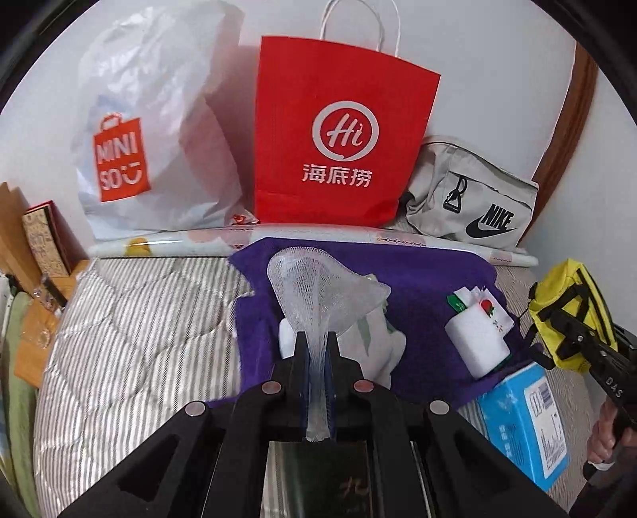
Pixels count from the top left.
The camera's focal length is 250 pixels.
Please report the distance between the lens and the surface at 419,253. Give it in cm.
32.3
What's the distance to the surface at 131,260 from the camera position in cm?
27.5
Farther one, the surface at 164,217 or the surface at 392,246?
surface at 392,246
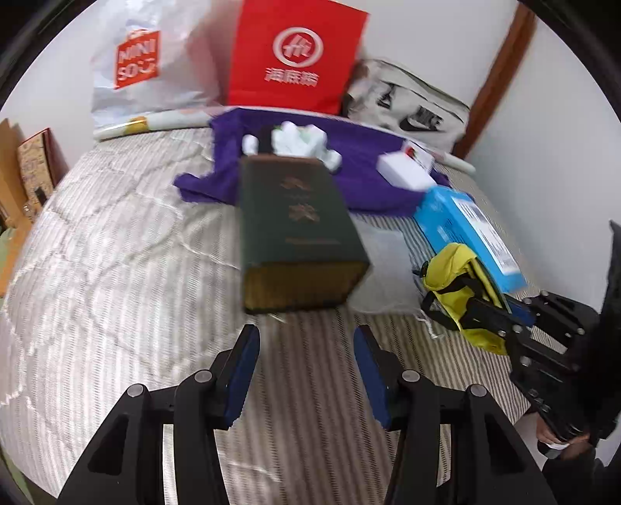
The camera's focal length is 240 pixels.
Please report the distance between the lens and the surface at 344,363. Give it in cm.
16.4
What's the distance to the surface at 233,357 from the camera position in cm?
8.9
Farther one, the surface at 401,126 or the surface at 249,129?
surface at 401,126
